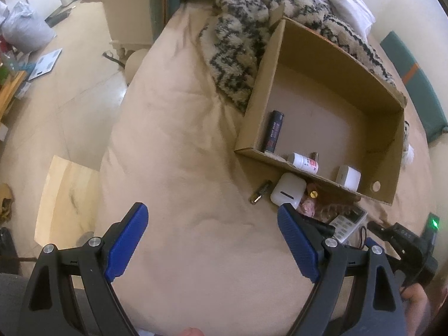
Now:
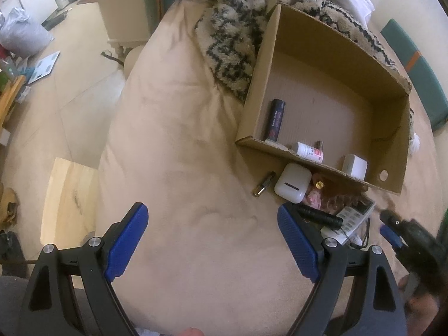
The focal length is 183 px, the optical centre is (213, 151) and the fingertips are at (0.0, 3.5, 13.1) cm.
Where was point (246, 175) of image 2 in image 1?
[244, 183]
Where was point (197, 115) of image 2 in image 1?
[199, 123]
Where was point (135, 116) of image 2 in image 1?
[139, 121]
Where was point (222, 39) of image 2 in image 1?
[225, 49]
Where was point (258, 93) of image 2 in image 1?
[259, 105]
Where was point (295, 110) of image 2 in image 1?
[293, 122]
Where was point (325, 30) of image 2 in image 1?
[325, 44]
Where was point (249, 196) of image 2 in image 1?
[247, 203]
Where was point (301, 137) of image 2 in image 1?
[297, 148]
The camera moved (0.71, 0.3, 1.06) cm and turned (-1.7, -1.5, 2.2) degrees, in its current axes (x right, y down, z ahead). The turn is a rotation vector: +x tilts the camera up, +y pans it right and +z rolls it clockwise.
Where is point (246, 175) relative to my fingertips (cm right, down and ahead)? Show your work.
In image 1: (244, 183)
Lens distortion: small
With the camera's turn undone = (244, 183) rotated by (1.7, 1.5, -2.2) degrees = (250, 176)
Parallax in x = 250 - 246 = 4 px, too small to triangulate
Estimated depth ≈ 24.8 cm
Right of the camera = (x - centre x) × depth / focal length = (246 - 213) × 24.8 / 183 = 4.5 cm
Down from the camera = (y - centre y) × depth / focal length = (175 - 151) × 24.8 / 183 = 3.3 cm
From the fingertips = (right, down, depth) - fingertips = (4.5, 3.3, 24.8) - (0.0, 3.5, 13.1) = (4.5, -0.2, 11.7) cm
Between the fingers? no
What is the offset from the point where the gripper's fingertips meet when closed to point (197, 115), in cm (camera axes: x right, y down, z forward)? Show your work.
In image 1: (199, 123)
Lens distortion: small
With the camera's turn undone = (199, 123) rotated by (1.7, 1.5, -2.2) degrees = (203, 118)
Parallax in x = 203 - 197 = 6 px, too small to triangulate
Estimated depth ≈ 26.7 cm
Right of the camera = (x - centre x) × depth / focal length = (197 - 213) × 26.7 / 183 = -2.3 cm
Down from the camera = (y - centre y) × depth / focal length = (115 - 151) × 26.7 / 183 = -5.3 cm
From the fingertips = (right, down, depth) - fingertips = (-2.3, -5.3, 26.7) - (0.0, 3.5, 13.1) = (-2.3, -8.8, 13.6) cm
Between the fingers? no
